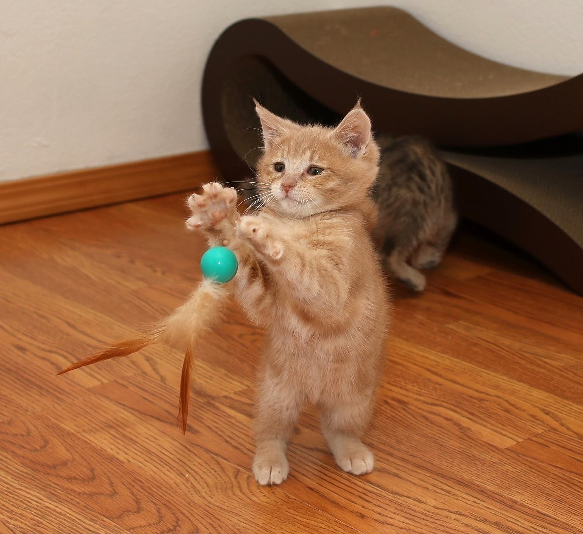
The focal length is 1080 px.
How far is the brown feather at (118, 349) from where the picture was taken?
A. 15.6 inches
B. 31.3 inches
B.
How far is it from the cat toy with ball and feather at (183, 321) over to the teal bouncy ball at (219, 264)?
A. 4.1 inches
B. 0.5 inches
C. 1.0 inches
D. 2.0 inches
D.
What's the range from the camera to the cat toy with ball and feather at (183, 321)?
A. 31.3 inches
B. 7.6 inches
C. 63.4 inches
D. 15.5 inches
A.
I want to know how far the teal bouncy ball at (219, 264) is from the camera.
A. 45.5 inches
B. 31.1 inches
B.
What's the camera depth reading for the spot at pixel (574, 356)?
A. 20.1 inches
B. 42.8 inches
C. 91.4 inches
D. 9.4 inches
B.
